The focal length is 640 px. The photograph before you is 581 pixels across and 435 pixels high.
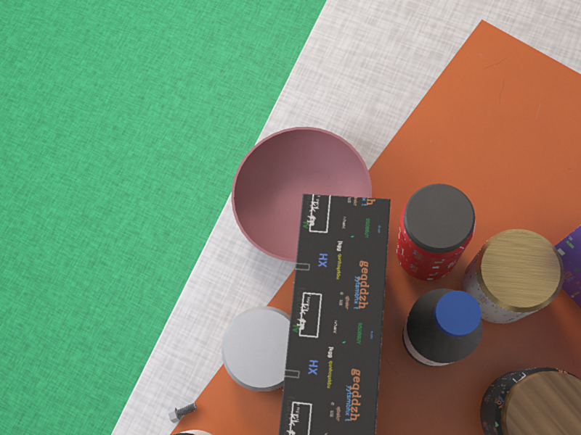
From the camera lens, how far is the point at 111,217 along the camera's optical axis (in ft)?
4.701

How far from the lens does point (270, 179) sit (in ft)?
2.346

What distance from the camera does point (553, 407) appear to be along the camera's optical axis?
0.522 m

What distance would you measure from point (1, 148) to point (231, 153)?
559 mm

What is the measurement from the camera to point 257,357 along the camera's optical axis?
64.0 centimetres

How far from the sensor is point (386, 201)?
0.415m

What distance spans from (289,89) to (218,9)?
0.874 m

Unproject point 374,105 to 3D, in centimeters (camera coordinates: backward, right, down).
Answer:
(-72.9, 9.5, -12.8)

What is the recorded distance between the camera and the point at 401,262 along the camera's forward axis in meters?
0.651

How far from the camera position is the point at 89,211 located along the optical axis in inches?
56.86

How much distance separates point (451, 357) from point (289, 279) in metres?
0.229

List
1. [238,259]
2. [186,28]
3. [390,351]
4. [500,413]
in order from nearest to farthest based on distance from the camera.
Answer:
[500,413]
[390,351]
[238,259]
[186,28]

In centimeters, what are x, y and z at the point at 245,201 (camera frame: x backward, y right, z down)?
(-69.7, -4.9, -1.7)

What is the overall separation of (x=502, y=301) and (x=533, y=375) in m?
0.065

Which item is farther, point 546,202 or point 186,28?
point 186,28

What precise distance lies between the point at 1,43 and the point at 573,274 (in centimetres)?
148.0

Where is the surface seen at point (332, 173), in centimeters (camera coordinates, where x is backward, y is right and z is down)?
(-70.8, 4.7, -4.9)

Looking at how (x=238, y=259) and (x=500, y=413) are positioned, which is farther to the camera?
(x=238, y=259)

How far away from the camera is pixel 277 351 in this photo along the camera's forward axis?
63.9 cm

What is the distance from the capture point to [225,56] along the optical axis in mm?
1497

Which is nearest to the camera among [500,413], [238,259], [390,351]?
[500,413]

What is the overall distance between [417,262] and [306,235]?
0.207 m
